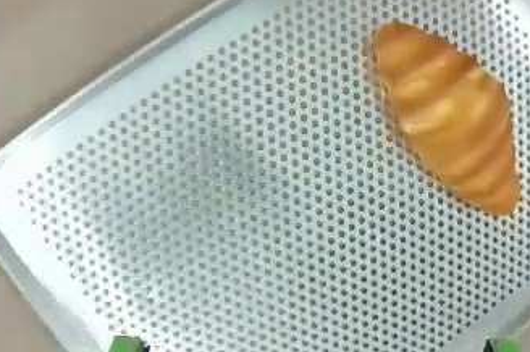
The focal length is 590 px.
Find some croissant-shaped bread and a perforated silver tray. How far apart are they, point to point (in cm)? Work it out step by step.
Croissant-shaped bread: at (450, 107), depth ≈ 33.8 cm
Perforated silver tray: at (223, 205), depth ≈ 36.3 cm
Gap in the image plane ≈ 14.9 cm
Depth gap = 36.3 - 33.8 = 2.5 cm
Distance = √(gap in the image plane² + depth gap²) = √(14.9² + 2.5²) = 15.1 cm
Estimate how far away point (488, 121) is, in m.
0.340
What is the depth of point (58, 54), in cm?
33.2
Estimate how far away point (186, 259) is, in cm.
36.2
